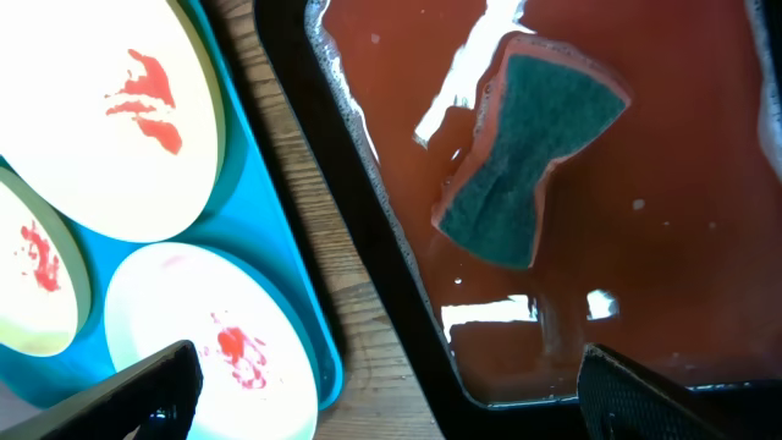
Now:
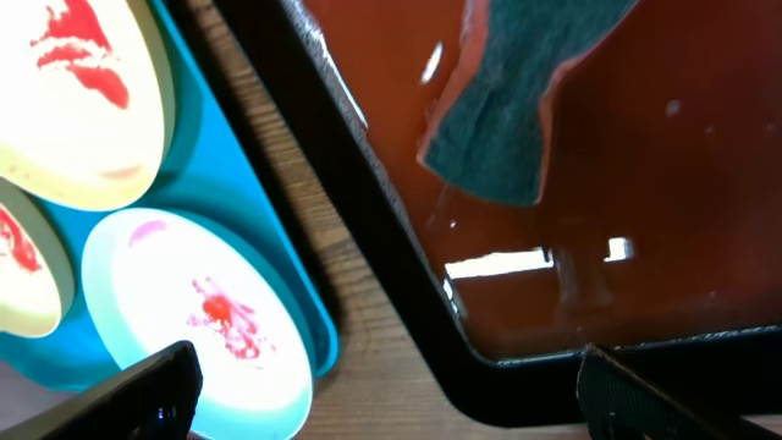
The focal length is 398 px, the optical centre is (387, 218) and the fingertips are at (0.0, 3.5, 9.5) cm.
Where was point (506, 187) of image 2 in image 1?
[505, 253]
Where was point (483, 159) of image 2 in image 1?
[488, 230]
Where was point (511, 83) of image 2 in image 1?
[515, 174]
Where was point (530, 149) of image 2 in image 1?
[526, 225]
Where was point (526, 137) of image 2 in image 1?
[523, 215]
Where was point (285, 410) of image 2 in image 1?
[288, 438]
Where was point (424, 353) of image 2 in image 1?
[423, 387]
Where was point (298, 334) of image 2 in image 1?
[309, 365]
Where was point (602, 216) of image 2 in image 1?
[584, 282]
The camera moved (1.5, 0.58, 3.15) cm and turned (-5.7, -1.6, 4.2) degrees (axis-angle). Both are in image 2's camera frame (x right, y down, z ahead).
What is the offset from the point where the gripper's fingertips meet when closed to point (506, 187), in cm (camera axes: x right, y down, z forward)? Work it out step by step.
In image 1: (505, 253)
Lens distortion: small, but the shift is too small to rely on once the turn is undone
Depth by eye: about 14.8 cm
Right of the camera = (x - centre x) * depth / focal length = (506 - 387) * 14.8 / 398 = 4.4 cm
Down from the camera = (y - centre y) * depth / focal length = (187 - 218) * 14.8 / 398 = -1.2 cm
Offset = (right, down, depth) - fingertips = (4.4, -1.2, 14.8) - (0.0, 3.5, 9.5) = (4.4, -4.7, 5.3) cm
Between the fingers? no
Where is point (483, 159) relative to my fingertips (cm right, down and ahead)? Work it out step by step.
In image 1: (488, 230)
Lens distortion: small
With the camera's turn undone = (488, 230) rotated by (5.7, 1.6, -4.2) degrees = (499, 182)
Disparity in y = 182 - 159 = 23 px
Pixels from centre = 182 - 218 = -36 px
Depth = (focal length * move down - pixels from centre * move ahead) / disparity = (398 * 0.58 - (-36) * 3.15) / 23 = (230.84 - (-113.4)) / 23 = 344.24 / 23 = 15.0 cm
Right of the camera = (x - centre x) * depth / focal length = (483 - 387) * 15.0 / 398 = 3.6 cm
Down from the camera = (y - centre y) * depth / focal length = (159 - 218) * 15.0 / 398 = -2.2 cm
Offset = (right, down, depth) - fingertips = (3.6, -2.2, 15.0) - (0.0, 3.5, 9.5) = (3.6, -5.7, 5.5) cm
Between the fingers? no
